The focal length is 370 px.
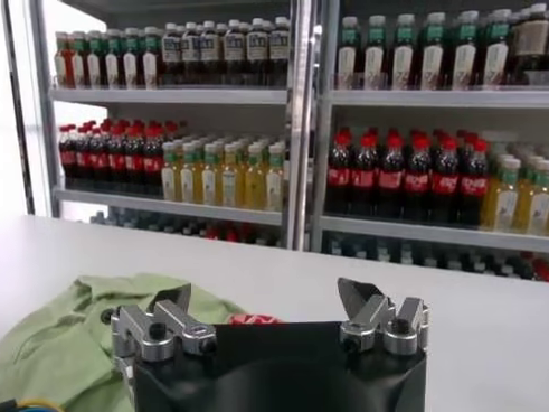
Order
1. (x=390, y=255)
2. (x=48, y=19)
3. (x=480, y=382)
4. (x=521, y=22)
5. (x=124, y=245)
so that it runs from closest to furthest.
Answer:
(x=480, y=382), (x=124, y=245), (x=521, y=22), (x=390, y=255), (x=48, y=19)

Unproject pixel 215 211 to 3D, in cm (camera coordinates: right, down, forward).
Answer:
(-18.9, 1.6, 117.0)

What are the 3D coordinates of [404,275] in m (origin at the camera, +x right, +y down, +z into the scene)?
(0.197, 0.107, 0.572)

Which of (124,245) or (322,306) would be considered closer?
(322,306)

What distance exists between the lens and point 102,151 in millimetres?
1264

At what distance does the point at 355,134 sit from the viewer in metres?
1.33

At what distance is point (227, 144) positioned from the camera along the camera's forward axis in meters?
1.18

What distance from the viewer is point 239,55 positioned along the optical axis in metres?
1.12

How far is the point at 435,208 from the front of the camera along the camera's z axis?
1.04 metres

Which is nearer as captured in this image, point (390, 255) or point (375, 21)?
point (375, 21)

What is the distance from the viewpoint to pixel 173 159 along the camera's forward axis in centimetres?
121.3

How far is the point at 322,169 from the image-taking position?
1094 mm

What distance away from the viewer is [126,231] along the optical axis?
2.378 ft

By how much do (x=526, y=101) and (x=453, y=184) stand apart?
0.25 meters

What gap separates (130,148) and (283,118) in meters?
0.56

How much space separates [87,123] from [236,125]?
573mm

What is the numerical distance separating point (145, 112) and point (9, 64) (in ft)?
1.63

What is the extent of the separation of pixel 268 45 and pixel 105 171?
2.303 feet

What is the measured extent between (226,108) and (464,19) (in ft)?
2.72

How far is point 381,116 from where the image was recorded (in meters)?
1.31

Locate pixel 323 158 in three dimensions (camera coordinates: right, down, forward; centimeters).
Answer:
(14.2, -13.8, 109.6)

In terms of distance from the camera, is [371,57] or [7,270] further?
[371,57]

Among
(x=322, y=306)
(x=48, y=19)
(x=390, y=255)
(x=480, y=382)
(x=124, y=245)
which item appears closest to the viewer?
(x=480, y=382)
